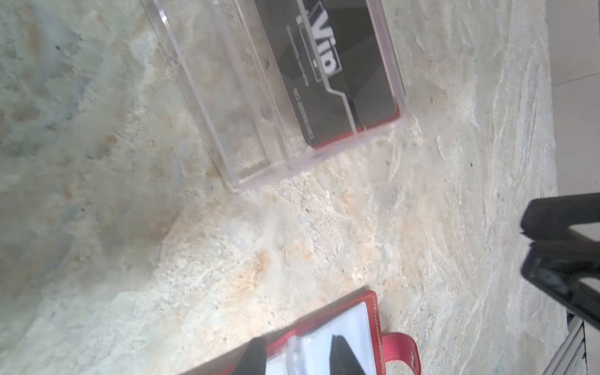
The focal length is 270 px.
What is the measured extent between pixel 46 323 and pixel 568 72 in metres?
0.738

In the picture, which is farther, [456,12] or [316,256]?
[456,12]

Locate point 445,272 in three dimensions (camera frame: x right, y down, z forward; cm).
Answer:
(15.0, 8.3, 27.4)

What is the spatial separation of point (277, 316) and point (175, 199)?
9.2cm

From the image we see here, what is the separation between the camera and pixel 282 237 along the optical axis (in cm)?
17.2

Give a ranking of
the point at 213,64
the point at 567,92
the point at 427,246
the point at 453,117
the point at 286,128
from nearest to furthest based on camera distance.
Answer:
the point at 213,64 < the point at 286,128 < the point at 427,246 < the point at 453,117 < the point at 567,92

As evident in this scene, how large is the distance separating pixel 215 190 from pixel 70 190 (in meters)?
0.062

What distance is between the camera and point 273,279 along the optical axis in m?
0.168

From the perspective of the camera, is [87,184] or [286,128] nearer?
[87,184]

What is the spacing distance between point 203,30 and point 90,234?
11.2 centimetres

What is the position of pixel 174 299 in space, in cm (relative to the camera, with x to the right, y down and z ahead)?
(-6.5, 5.5, 13.8)

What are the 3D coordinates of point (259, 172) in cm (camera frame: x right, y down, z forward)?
(-2.5, -0.8, 16.5)

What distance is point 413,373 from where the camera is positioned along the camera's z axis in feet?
0.793

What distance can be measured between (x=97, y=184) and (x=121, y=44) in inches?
2.50

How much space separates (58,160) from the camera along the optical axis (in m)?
0.115

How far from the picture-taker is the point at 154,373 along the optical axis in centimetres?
13.2

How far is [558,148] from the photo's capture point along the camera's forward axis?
1.633ft

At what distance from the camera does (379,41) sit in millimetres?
124

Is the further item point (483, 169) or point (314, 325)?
point (483, 169)

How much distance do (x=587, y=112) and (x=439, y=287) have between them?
18.37 inches

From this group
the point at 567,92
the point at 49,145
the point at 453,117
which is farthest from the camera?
the point at 567,92

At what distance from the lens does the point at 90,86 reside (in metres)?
0.122

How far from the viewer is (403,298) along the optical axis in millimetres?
236
